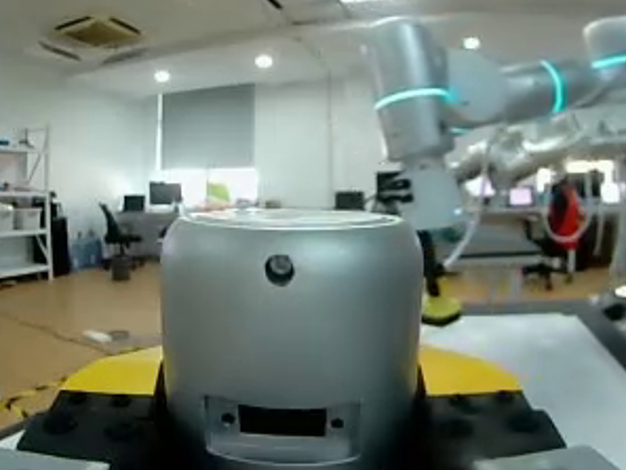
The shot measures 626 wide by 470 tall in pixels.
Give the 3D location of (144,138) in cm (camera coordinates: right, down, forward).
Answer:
(-245.9, -135.9, 606.6)

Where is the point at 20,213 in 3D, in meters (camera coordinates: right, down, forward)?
(-3.118, -0.106, 4.044)

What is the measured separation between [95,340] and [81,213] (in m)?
3.116

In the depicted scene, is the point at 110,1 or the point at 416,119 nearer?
the point at 416,119

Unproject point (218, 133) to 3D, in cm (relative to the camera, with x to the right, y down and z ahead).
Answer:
(-126.8, -133.3, 575.7)

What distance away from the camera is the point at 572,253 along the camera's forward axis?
4348 mm

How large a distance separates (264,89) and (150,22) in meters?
2.105

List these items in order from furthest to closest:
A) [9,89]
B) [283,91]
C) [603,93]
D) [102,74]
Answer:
[283,91] → [102,74] → [9,89] → [603,93]

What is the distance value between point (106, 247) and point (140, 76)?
2342 mm

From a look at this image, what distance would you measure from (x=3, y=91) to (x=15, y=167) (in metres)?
0.904

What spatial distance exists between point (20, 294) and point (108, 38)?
273.8 cm

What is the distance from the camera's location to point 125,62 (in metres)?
4.537

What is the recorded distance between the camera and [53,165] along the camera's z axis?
15.766 feet

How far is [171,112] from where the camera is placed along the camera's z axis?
232.42 inches

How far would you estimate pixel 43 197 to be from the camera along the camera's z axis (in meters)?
4.375

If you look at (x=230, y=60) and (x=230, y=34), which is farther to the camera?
(x=230, y=60)

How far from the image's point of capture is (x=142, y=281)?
15.520 feet

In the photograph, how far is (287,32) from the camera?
4.019m

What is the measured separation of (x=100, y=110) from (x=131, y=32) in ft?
6.328

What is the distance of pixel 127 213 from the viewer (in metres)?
5.844

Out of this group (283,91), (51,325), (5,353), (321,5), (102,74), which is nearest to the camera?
(5,353)

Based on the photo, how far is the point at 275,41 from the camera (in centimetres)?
420.3

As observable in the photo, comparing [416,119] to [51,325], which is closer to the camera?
[416,119]
